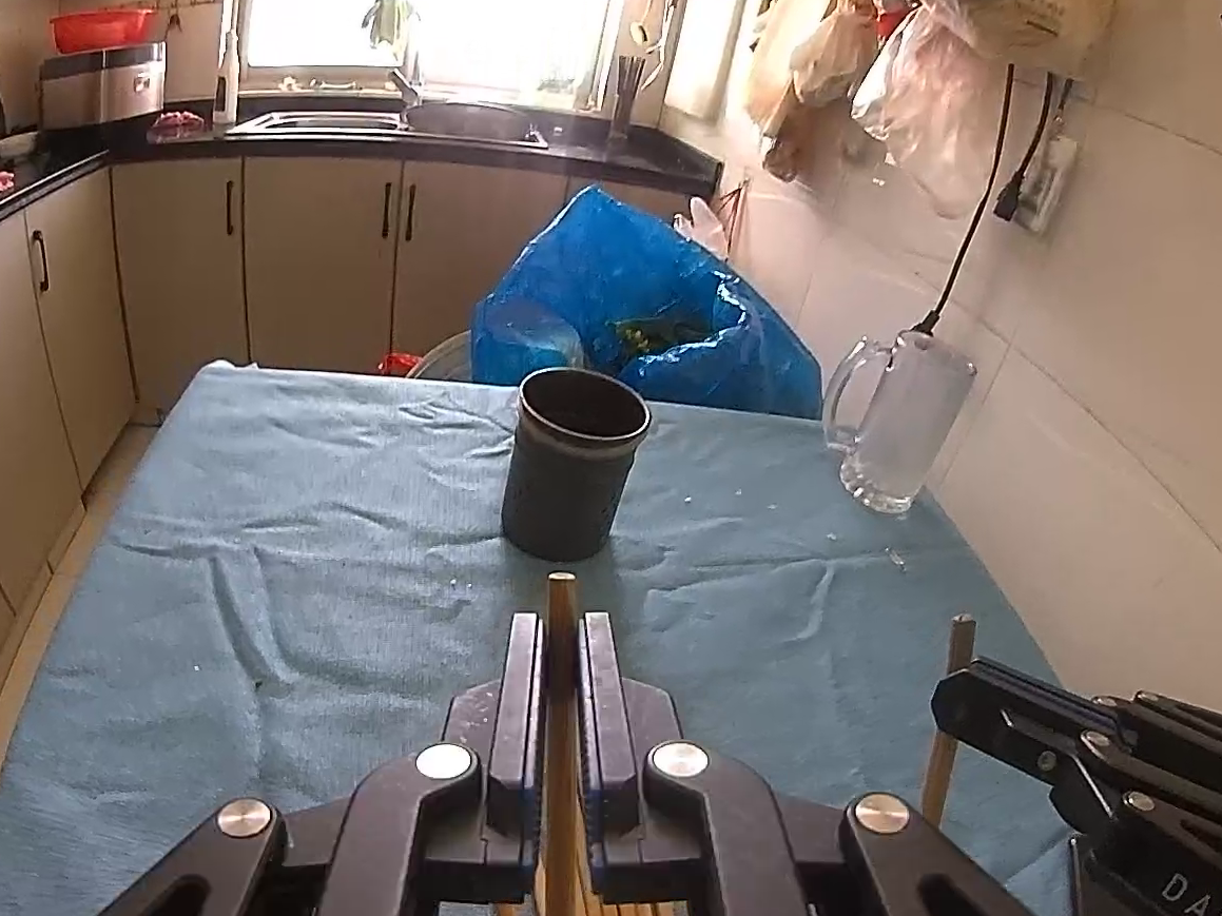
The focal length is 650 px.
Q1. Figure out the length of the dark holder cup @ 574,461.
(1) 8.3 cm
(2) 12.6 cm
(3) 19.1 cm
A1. 2

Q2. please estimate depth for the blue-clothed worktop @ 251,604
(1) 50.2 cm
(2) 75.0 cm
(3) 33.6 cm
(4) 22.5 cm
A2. 3

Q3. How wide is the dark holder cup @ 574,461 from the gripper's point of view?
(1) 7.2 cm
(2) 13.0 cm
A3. 1

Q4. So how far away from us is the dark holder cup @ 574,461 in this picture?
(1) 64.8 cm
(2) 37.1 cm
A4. 2

